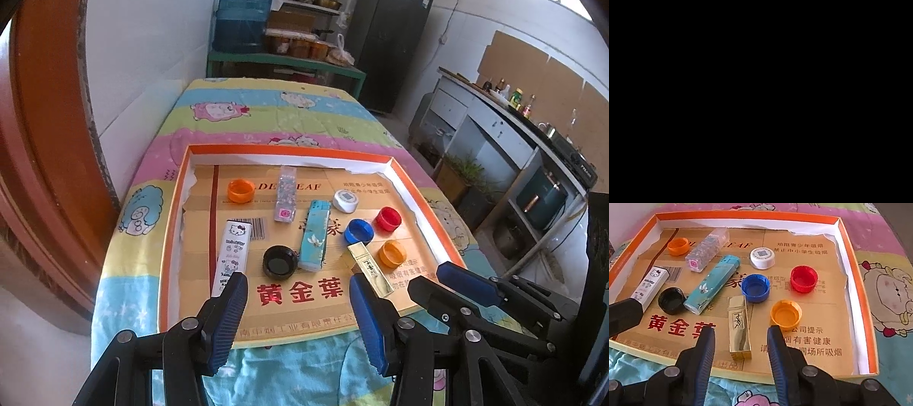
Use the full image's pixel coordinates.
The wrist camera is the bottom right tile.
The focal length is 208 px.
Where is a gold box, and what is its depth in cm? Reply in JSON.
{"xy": [740, 329], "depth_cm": 18.1}
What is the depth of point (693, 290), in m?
0.236
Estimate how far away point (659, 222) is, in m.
0.332
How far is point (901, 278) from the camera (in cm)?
22.7
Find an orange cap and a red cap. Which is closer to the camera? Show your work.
Orange cap: pixel (785, 314), depth ≈ 20.3 cm
Red cap: pixel (804, 279), depth ≈ 23.0 cm
Compare the depths: 20.3 < 23.0
Closer: orange cap
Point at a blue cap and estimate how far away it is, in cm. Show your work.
Location: (755, 287)
Edges: (741, 288), (769, 288)
Size in pixels = 769 - 741 = 28 px
True size ≈ 3.1 cm
Depth = focal length · true size / size in pixels = 208 · 3.1 / 28 = 23.0 cm
